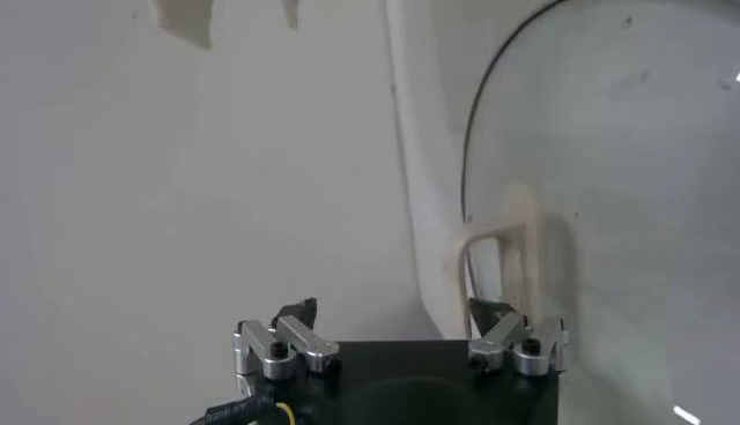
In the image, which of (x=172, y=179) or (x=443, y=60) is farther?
(x=172, y=179)

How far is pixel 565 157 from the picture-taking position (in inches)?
7.58

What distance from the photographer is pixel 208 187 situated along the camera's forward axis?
0.52 meters

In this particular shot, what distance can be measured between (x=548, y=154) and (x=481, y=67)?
0.319 feet

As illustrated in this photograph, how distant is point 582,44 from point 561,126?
39 millimetres

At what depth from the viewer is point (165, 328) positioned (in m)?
0.56

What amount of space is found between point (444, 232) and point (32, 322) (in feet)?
1.90

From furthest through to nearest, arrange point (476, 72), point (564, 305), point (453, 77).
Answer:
1. point (453, 77)
2. point (476, 72)
3. point (564, 305)

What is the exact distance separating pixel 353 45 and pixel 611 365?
1.547ft

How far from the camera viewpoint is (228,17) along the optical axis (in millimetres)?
482

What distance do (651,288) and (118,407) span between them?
27.70 inches

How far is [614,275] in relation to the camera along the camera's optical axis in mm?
174

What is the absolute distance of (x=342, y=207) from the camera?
562 millimetres

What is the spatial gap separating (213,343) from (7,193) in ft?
1.08

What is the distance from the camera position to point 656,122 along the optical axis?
0.459 feet

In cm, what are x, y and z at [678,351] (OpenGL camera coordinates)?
(12.1, -5.4, -14.9)

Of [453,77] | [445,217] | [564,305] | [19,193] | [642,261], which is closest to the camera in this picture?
[642,261]

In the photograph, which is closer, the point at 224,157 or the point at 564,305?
the point at 564,305

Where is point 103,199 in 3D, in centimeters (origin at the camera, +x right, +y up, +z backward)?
(-36.2, 2.3, -50.4)

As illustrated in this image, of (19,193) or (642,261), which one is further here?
(19,193)

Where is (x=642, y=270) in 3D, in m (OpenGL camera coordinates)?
(0.113, -0.023, -0.159)

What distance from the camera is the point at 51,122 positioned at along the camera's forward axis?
0.47 meters

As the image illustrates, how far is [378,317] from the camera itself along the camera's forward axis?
0.61 metres
